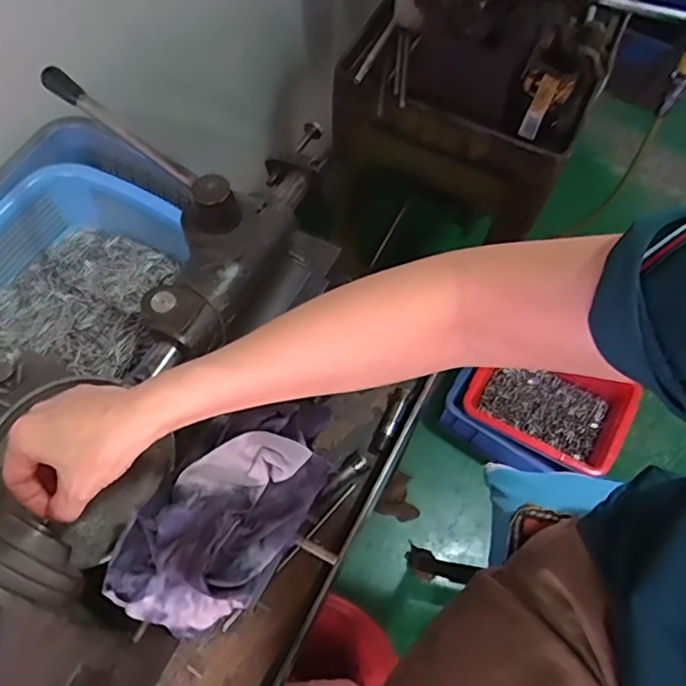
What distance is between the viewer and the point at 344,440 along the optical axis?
2.163 ft

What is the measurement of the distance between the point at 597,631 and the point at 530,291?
0.250 m

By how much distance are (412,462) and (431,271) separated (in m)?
1.061

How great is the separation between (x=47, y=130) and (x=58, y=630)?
0.524 metres

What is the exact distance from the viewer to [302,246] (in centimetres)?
61.7

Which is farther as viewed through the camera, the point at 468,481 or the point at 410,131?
the point at 468,481

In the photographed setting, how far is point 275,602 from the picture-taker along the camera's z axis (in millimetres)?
565

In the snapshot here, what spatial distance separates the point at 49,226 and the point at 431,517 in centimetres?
97.4

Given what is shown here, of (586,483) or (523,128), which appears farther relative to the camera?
(523,128)

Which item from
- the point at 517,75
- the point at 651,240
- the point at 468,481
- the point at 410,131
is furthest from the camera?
the point at 468,481

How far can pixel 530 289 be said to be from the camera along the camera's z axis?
286mm

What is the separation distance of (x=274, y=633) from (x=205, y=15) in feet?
3.294

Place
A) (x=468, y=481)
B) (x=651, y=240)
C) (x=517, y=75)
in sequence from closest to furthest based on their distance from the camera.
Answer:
(x=651, y=240), (x=517, y=75), (x=468, y=481)

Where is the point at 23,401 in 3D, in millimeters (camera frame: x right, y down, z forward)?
(-262, 48, 475)

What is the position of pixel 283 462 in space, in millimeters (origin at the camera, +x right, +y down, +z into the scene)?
(-41, 82, 396)

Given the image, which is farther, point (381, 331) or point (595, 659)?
point (595, 659)

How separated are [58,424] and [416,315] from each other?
227 mm

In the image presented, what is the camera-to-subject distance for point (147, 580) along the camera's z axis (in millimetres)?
377

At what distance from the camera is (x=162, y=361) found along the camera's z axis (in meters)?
0.430

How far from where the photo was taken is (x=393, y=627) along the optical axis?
1.228 meters

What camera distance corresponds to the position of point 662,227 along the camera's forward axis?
0.797ft

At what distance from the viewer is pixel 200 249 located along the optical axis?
0.459 metres

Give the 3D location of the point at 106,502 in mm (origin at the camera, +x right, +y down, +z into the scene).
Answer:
(-183, 123, 447)
